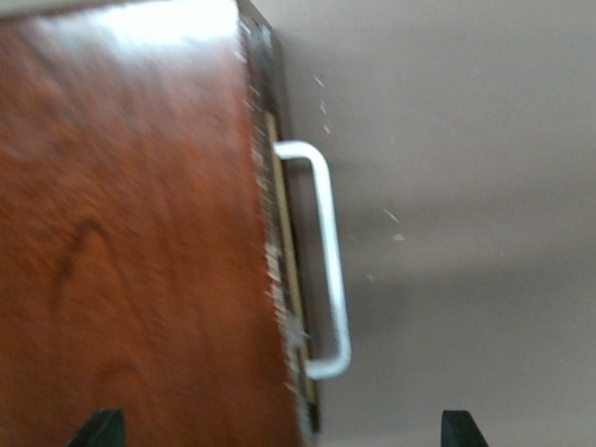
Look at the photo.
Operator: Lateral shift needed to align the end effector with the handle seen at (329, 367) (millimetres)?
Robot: right 19 millimetres
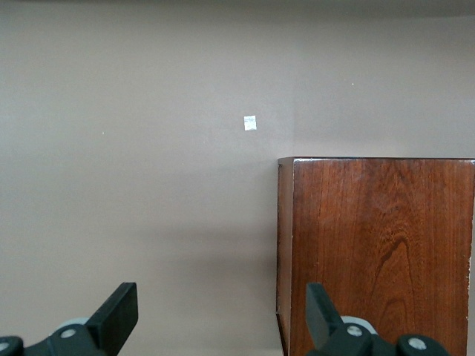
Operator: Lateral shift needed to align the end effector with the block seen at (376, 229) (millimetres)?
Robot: right 204 millimetres
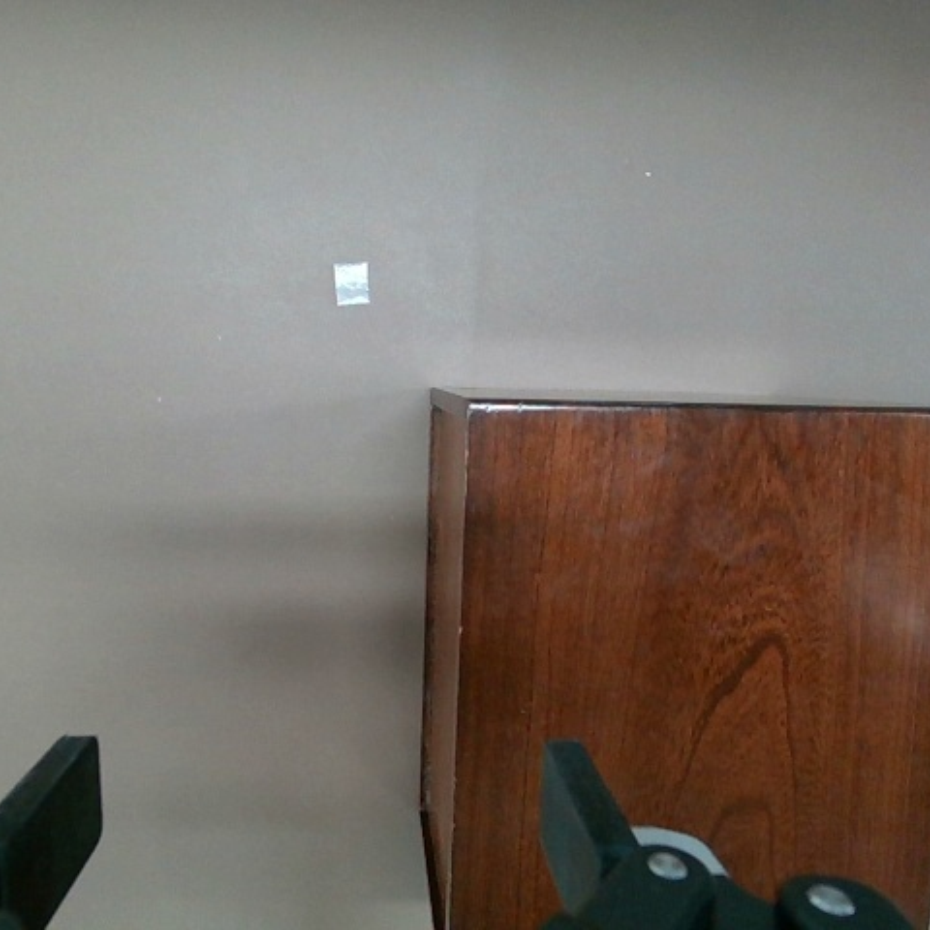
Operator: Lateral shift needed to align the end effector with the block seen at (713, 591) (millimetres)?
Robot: right 181 millimetres
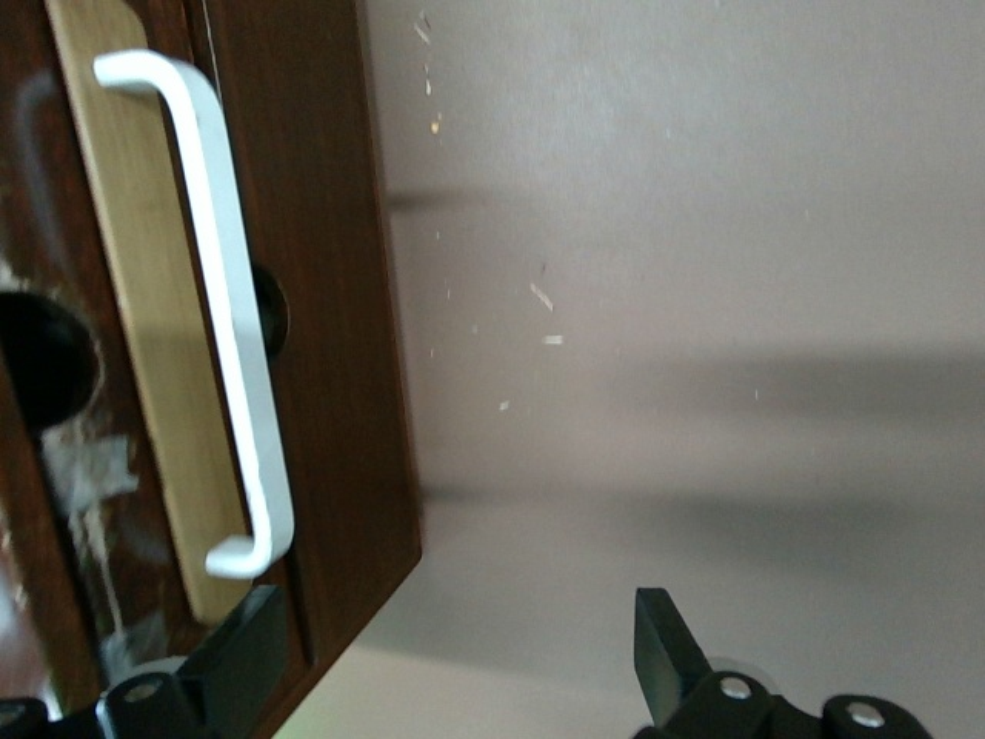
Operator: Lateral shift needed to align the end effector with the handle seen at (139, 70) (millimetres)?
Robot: left 90 millimetres
